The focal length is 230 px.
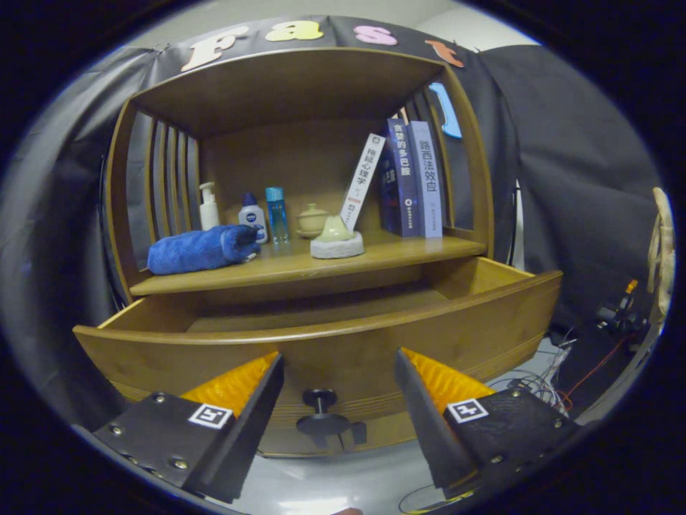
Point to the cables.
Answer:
(548, 387)

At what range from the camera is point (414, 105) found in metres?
0.386

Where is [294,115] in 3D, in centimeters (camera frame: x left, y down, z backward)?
(11.9, -41.7, -48.4)

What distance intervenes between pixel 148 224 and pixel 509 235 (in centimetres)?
124.3

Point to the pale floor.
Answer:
(361, 479)

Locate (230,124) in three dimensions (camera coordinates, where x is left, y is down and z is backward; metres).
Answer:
(0.280, -0.391, -0.448)

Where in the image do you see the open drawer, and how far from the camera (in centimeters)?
(318, 343), 13.8 centimeters

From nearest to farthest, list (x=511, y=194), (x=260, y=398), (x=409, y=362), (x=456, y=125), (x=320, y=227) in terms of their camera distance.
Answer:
1. (x=260, y=398)
2. (x=409, y=362)
3. (x=320, y=227)
4. (x=456, y=125)
5. (x=511, y=194)

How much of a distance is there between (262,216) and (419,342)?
472 millimetres

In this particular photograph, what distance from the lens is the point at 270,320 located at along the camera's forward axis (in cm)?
37.8

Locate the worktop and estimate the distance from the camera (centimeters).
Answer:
(304, 261), 30.4 centimeters

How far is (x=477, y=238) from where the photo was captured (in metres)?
0.316

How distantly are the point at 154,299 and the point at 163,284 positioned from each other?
4.9cm

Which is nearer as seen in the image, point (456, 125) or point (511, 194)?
point (456, 125)

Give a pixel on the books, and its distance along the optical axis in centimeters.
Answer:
[408,179], 39.2 centimeters

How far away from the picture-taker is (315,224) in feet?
1.605

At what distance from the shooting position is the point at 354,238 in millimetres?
318

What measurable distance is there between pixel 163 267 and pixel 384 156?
0.473 metres

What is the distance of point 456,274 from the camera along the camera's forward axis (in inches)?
14.01

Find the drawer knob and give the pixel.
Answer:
(321, 415)

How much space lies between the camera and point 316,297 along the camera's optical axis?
1.522 ft

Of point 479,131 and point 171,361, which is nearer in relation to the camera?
point 171,361

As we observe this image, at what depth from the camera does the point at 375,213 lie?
1.945ft
